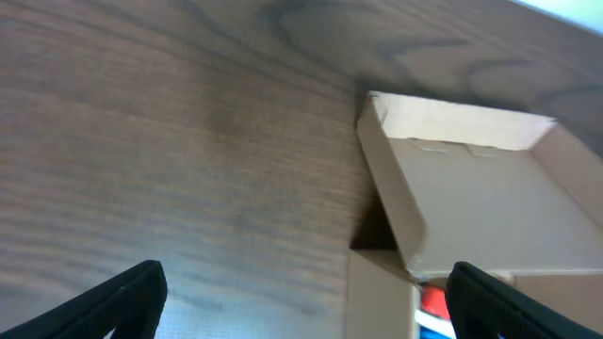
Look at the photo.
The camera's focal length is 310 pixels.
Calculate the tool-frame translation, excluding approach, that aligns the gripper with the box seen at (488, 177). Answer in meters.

Right 0.163 m, down 0.052 m

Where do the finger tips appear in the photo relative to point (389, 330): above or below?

Above

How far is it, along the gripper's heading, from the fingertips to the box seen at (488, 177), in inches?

6.6 in

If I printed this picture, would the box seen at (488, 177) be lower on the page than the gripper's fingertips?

No

